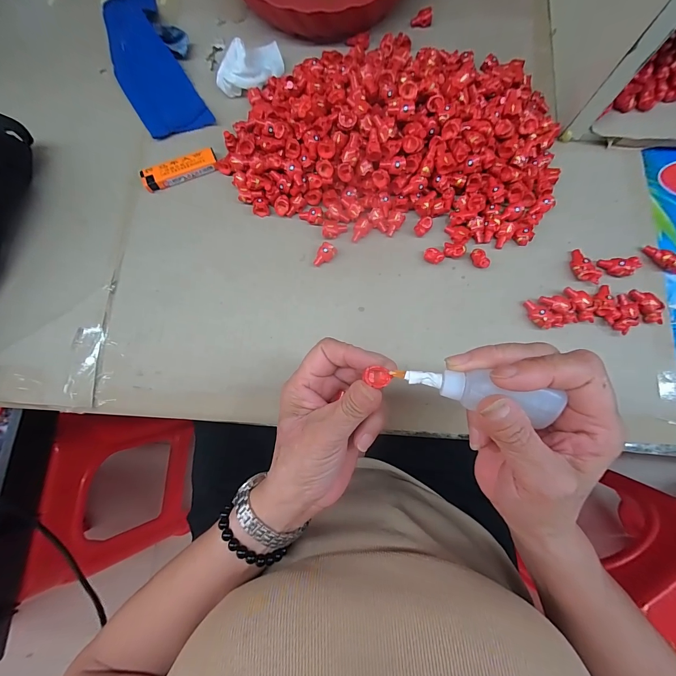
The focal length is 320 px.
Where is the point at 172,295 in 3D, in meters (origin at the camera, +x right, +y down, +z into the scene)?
(-0.167, -0.043, 0.322)

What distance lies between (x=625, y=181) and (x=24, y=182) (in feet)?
2.12

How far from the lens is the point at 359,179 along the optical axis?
0.33m

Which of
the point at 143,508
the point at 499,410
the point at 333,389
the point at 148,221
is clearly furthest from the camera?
the point at 143,508

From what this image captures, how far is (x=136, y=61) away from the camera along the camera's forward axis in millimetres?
372

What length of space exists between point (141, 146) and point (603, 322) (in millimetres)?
520

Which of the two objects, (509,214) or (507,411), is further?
(509,214)

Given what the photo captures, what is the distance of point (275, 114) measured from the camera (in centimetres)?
33.7

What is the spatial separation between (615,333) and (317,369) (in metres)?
0.30

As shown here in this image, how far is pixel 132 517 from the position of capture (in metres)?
1.03

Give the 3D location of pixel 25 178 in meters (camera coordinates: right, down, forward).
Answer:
(-0.339, -0.173, 0.347)

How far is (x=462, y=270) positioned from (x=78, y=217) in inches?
16.29

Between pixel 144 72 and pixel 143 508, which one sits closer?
pixel 144 72

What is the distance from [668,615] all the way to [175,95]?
38.36 inches

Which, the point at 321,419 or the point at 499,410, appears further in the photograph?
the point at 321,419

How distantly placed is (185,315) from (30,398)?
0.564ft

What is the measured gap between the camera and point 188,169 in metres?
0.34

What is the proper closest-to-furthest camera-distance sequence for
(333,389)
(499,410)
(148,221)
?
(499,410)
(333,389)
(148,221)

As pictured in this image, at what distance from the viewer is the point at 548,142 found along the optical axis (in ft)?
1.10

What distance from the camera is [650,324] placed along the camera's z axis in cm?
30.7

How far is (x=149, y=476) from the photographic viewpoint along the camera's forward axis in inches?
42.66

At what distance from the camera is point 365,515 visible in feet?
0.98

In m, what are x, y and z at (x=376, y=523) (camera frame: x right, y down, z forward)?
(0.035, 0.169, 0.290)
